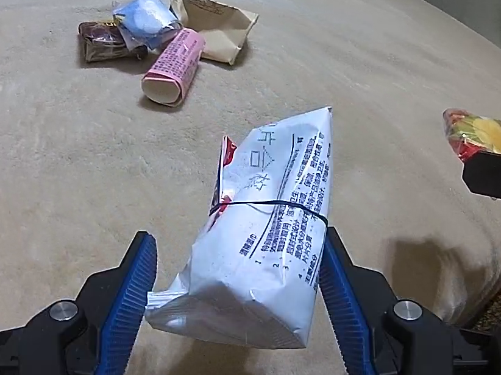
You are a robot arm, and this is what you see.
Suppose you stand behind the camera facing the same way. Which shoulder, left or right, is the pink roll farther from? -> right
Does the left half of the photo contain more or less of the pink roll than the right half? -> more
